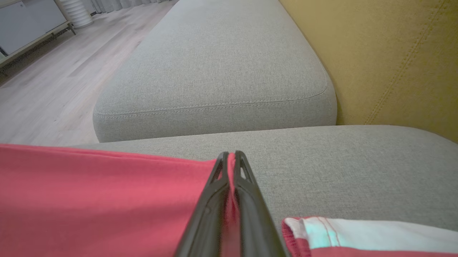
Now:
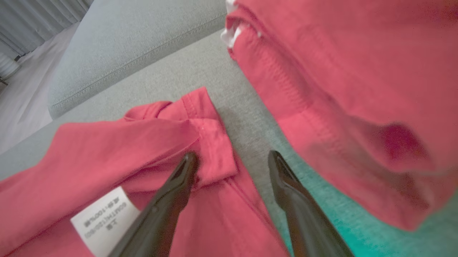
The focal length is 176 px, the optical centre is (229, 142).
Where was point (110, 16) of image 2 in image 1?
[183, 43]
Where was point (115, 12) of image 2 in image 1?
[189, 41]
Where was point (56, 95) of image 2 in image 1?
[104, 106]
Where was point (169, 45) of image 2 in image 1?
[225, 109]
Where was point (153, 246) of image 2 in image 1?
on the gripper
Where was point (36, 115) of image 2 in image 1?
[86, 76]
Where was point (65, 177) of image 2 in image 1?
out of view
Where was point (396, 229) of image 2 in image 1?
out of view
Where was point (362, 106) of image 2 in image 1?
out of view
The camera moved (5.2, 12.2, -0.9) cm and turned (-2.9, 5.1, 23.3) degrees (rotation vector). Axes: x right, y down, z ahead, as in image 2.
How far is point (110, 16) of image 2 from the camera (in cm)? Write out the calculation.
Match in image 1: (183, 43)
Lens distortion: too large to triangulate
Depth ≈ 44.0 cm
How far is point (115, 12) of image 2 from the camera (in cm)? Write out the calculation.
Match in image 1: (189, 41)
Lens distortion: too large to triangulate
Depth ≈ 44.2 cm
